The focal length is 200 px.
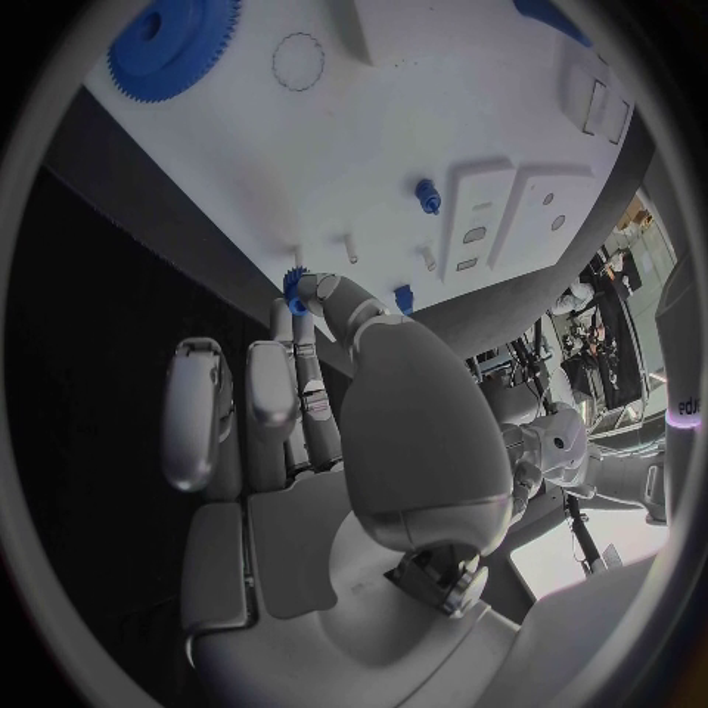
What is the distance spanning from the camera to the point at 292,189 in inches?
3.85

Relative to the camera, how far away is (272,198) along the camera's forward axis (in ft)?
0.325

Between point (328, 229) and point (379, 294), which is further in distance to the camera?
point (379, 294)

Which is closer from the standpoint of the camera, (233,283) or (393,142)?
(393,142)

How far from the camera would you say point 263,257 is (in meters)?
0.133

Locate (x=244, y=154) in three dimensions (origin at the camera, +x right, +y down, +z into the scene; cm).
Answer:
(-5.3, -8.1, 7.3)

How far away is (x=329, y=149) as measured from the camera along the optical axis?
3.29 inches

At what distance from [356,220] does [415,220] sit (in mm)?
45

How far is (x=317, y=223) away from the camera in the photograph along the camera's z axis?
0.121 meters

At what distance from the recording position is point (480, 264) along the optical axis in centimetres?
18.0

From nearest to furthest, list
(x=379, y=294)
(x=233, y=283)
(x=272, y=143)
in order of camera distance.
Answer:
(x=272, y=143) → (x=233, y=283) → (x=379, y=294)

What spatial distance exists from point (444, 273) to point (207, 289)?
226 mm

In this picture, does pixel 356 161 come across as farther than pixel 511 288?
No

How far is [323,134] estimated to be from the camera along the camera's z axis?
3.01 inches

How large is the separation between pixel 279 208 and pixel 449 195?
115 millimetres

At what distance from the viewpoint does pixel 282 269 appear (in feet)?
0.486

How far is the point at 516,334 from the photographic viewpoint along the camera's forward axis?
18.43 inches

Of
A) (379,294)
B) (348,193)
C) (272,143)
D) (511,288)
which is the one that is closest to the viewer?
(272,143)

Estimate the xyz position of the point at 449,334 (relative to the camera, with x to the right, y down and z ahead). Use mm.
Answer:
(192, -29, 351)

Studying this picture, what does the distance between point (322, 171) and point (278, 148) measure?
1.06 inches

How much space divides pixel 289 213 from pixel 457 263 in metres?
0.157

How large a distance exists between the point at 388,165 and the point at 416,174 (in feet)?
0.066

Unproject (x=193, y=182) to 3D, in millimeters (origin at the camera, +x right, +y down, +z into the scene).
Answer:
(-85, -76, 74)
